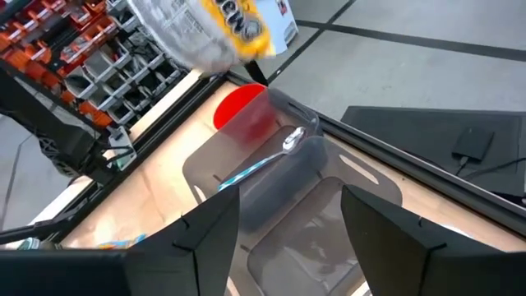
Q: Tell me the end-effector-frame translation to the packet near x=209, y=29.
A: Shift 46 mm left, 69 mm up and 94 mm forward.
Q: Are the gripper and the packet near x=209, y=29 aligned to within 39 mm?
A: No.
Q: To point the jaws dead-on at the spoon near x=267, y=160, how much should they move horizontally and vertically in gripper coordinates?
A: In the end effector's frame, pointing the fingers straight at the spoon near x=267, y=160 calls for a shift of 6 mm left and 115 mm down.
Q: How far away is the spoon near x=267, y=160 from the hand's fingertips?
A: Something like 328 mm.
